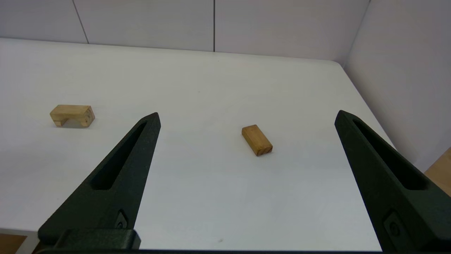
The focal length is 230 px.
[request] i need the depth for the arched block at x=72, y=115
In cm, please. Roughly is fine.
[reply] 38 centimeters
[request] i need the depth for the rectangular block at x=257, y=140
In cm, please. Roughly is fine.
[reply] 37 centimeters
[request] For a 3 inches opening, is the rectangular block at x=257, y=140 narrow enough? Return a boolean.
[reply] True
